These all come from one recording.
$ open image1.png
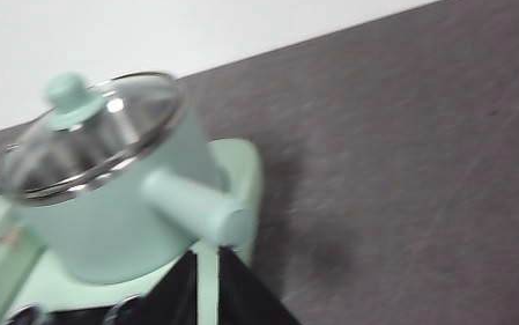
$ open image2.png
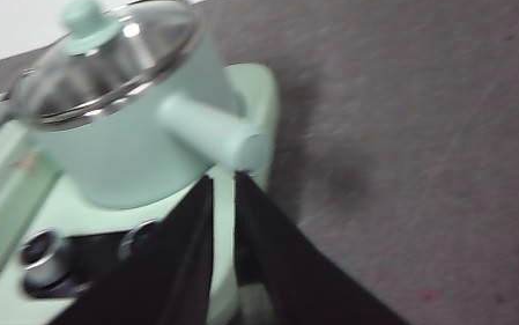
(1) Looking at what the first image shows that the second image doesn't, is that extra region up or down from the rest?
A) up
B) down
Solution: A) up
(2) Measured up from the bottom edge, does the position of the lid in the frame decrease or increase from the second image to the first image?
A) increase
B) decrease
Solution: B) decrease
